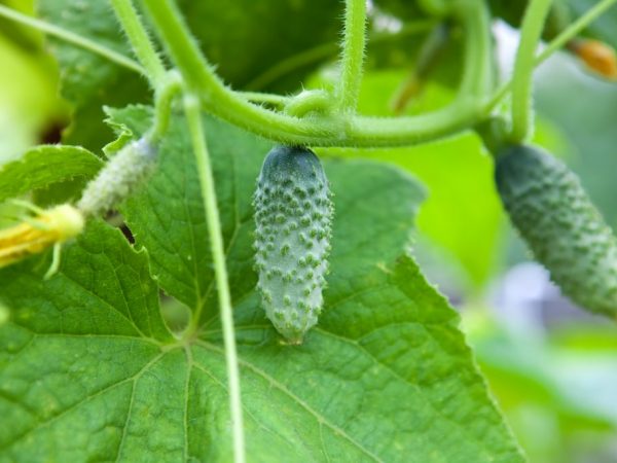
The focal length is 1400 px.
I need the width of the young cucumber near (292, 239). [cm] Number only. 2.1
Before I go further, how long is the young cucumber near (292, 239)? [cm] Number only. 5.5
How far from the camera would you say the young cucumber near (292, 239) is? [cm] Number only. 39.0
